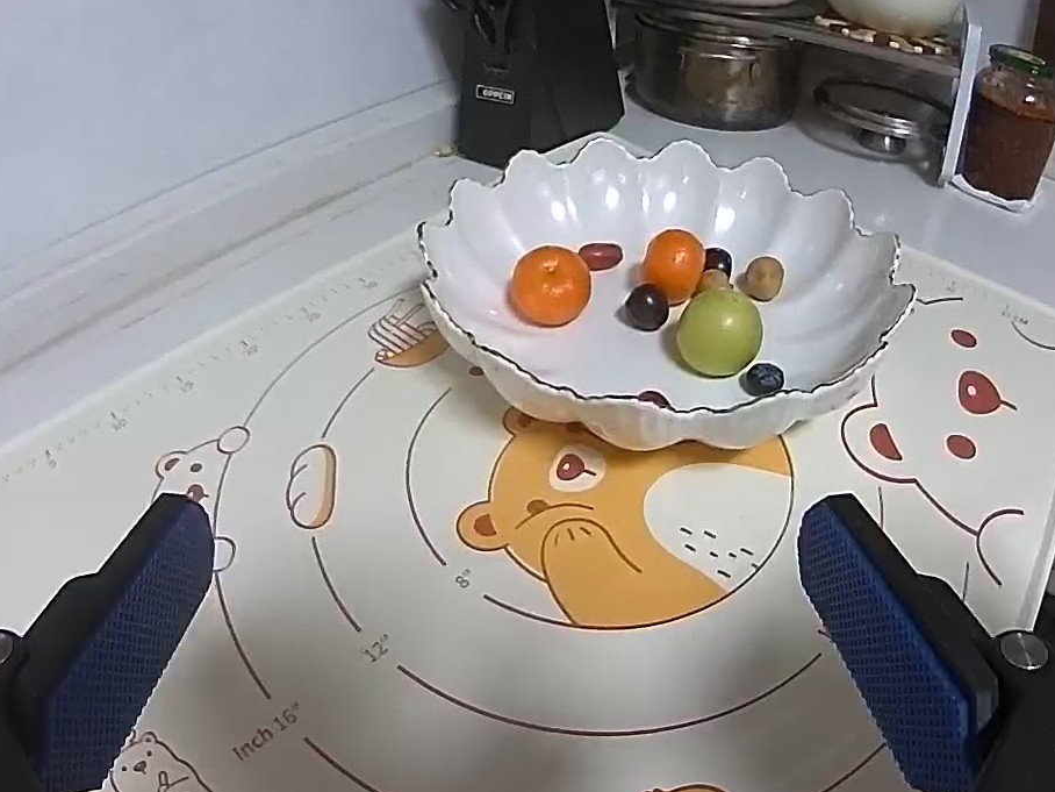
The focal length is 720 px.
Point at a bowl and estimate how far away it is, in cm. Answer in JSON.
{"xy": [839, 306], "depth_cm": 41.1}
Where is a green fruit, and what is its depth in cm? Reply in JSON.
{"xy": [717, 337], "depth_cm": 36.9}
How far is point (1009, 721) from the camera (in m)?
0.05
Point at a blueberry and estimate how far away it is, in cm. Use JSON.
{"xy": [645, 306], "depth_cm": 41.6}
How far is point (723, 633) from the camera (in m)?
0.27
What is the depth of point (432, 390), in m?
0.40
